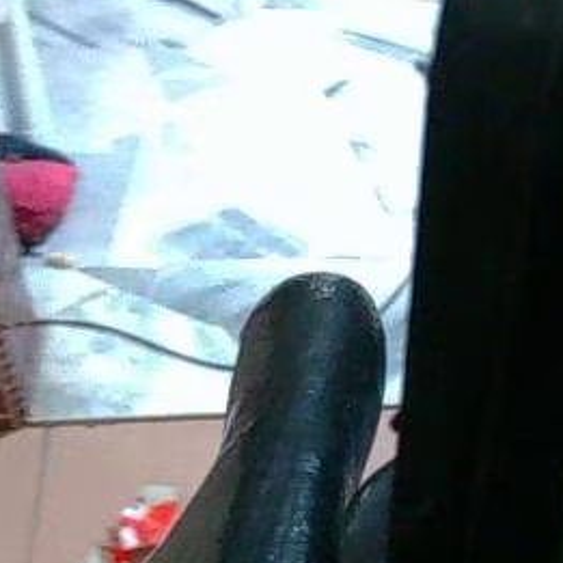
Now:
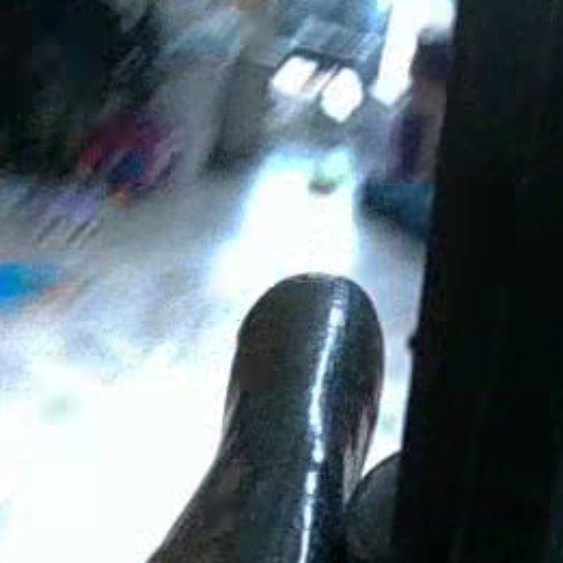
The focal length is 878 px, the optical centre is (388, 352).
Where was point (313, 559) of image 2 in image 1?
on the gripper
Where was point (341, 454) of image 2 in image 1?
on the gripper
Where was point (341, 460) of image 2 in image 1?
on the gripper
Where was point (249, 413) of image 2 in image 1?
on the gripper
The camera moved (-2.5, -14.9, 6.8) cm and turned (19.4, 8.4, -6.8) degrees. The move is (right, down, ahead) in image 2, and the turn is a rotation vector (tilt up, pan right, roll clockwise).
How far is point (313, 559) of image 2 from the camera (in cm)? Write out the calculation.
Same point in image 1: it moves with the camera, so can't triangulate
Depth by eye ≈ 6.0 cm
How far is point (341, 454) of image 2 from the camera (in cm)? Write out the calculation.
Same point in image 1: it moves with the camera, so can't triangulate
Depth by eye ≈ 7.2 cm
